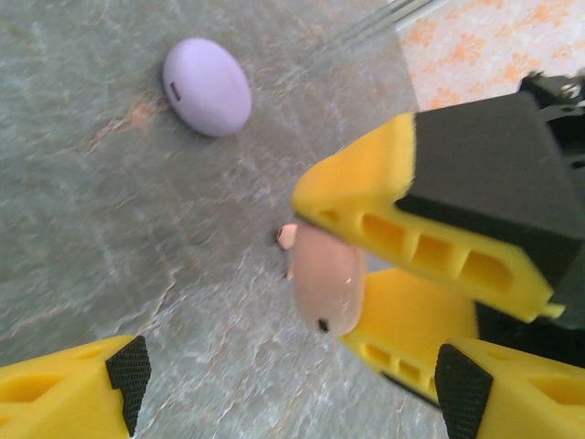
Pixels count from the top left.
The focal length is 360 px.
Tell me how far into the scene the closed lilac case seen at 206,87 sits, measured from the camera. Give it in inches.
~6.6 inches
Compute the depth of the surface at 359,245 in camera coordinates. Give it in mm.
~96 millimeters
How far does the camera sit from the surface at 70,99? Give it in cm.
~13.6 centimeters
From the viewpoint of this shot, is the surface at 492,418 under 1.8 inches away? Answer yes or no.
no
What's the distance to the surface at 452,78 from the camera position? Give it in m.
~0.652 meters
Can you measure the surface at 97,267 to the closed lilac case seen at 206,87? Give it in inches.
~3.7 inches
